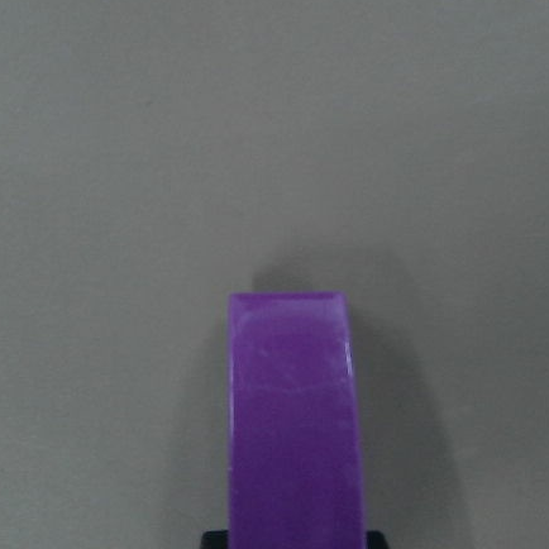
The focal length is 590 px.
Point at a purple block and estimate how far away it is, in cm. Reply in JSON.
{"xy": [295, 454], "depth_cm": 13.7}
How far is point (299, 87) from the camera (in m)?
0.187
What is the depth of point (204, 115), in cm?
18.8
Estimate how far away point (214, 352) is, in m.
0.181
